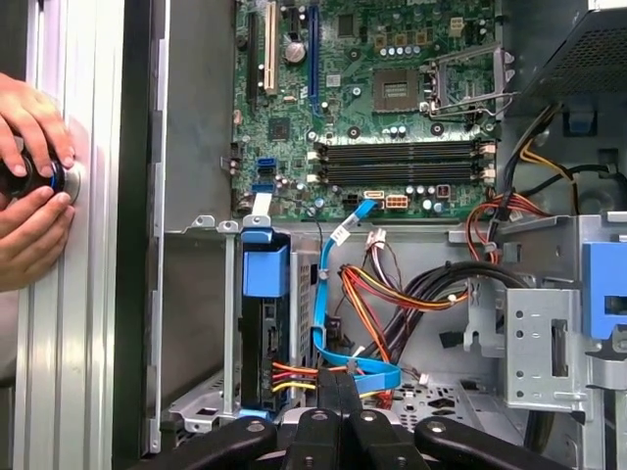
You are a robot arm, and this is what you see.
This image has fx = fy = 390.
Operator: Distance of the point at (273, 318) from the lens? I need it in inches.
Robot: Looks like 9.1 inches.
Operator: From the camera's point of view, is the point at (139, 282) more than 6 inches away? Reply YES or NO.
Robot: YES
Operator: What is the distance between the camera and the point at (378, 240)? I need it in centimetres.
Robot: Approximately 35.1 centimetres.
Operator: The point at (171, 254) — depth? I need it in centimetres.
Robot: Roughly 28.3 centimetres from the viewpoint.
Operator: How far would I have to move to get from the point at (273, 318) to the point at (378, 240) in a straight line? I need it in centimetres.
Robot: It comes to 15.2 centimetres.
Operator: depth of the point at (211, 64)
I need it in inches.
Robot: Close to 13.8 inches.
